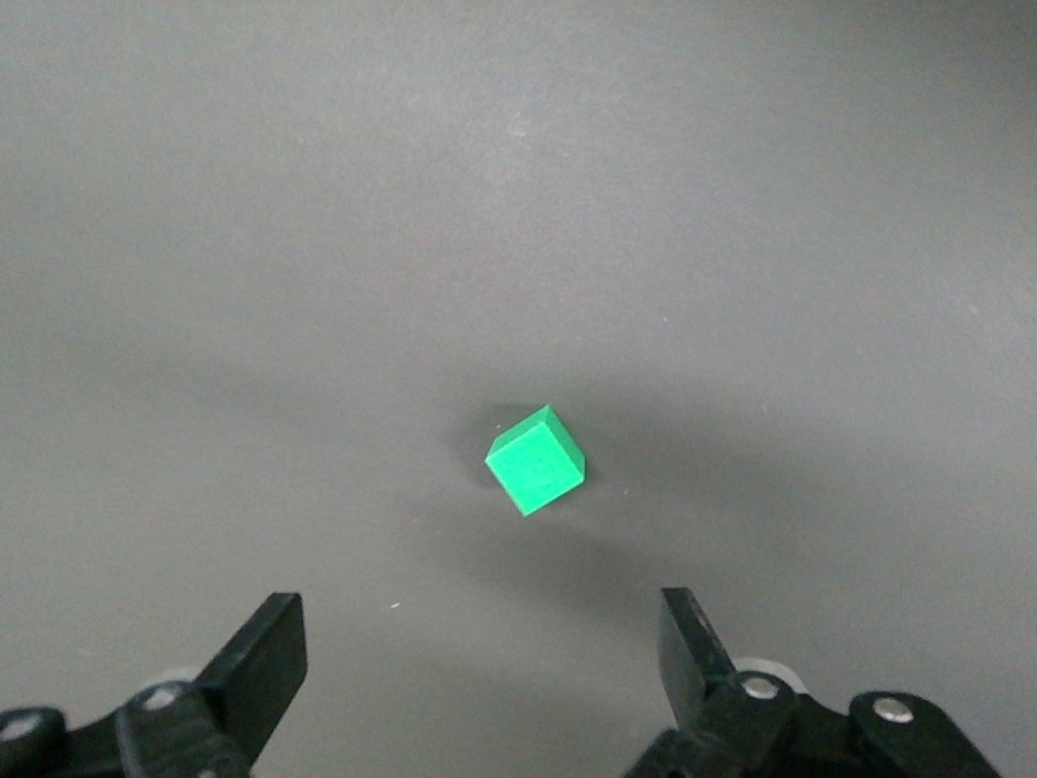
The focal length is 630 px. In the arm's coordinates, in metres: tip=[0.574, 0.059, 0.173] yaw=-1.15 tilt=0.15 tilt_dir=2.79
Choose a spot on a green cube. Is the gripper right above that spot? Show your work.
Green cube: at (535, 461)
Spot straight below the gripper: (532, 467)
Error right in the image ≈ 0.001 m
Error up in the image ≈ 0.003 m
Image right, in the arm's axes = (cos(yaw), sin(yaw)) = (cos(-1.15), sin(-1.15)) = (0.408, -0.913)
Image up, in the arm's axes = (-sin(yaw), cos(yaw)) = (0.913, 0.408)
Move = error right × image right + error up × image up = 0.001 × (0.408, -0.913) + 0.003 × (0.913, 0.408) = (0.003, 0.000) m
New position = tip + move = (0.574, 0.059) + (0.003, 0.000) = (0.577, 0.059) m
Distance to move = √(0.003² + 0.000²) = 0.003 m
Lined up (within 0.02 m)? 0.003 < 0.02, so yes
